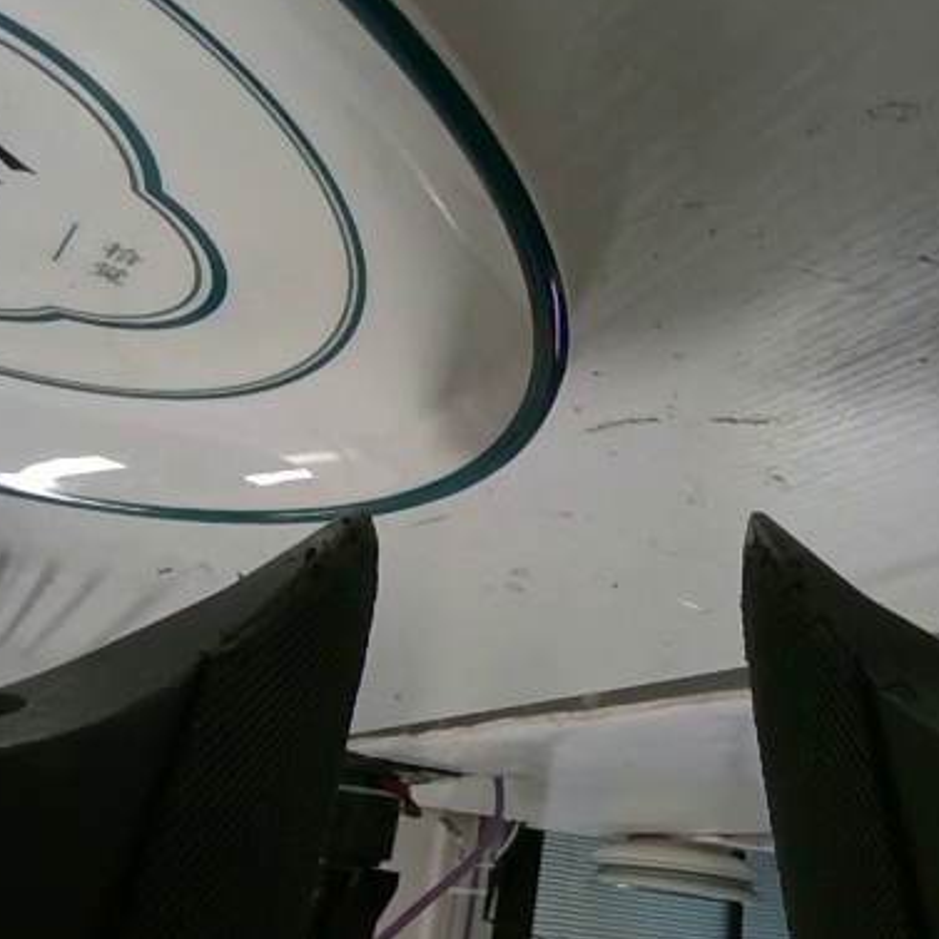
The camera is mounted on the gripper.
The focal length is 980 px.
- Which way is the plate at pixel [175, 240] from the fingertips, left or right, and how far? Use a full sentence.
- To be in line with the plate, the fingertips should slide 2.1 inches to the left.
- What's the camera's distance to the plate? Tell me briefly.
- The plate is at a depth of 5.4 inches.
